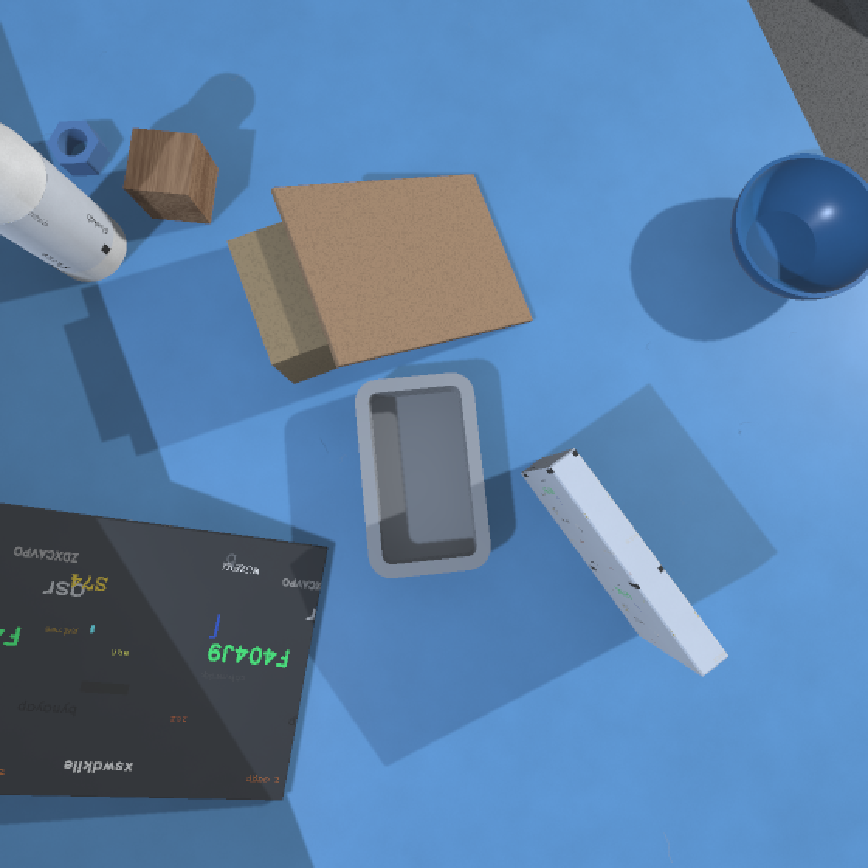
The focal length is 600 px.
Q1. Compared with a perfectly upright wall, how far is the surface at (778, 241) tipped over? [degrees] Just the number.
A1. 90

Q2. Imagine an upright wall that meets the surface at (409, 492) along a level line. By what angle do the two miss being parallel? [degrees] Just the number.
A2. 90

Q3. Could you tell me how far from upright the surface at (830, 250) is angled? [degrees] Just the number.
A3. 49

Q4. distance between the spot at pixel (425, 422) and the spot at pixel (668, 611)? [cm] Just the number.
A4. 16

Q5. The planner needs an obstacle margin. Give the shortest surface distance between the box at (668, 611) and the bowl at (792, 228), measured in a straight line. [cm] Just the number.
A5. 15

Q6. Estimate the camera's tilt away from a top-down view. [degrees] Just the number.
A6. 6

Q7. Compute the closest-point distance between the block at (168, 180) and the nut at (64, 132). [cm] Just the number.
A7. 3

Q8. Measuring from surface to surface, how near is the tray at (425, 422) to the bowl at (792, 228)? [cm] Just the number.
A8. 17

